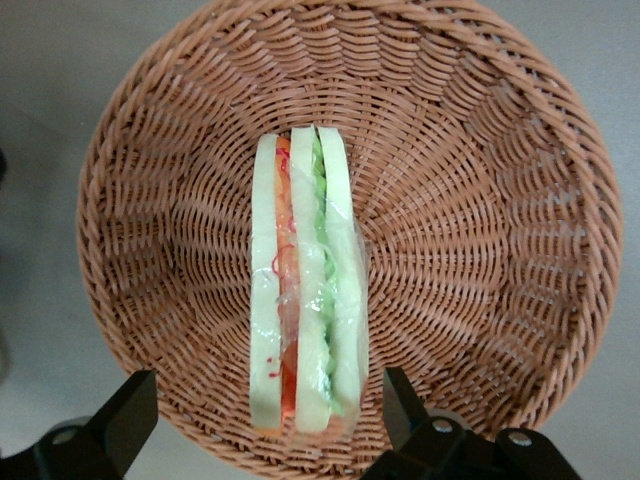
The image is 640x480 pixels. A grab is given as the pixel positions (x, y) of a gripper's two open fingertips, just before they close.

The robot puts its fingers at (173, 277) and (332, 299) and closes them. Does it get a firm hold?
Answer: No

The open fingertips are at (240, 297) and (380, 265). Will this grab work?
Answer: Yes

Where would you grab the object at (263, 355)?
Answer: [[237, 283], [388, 276]]

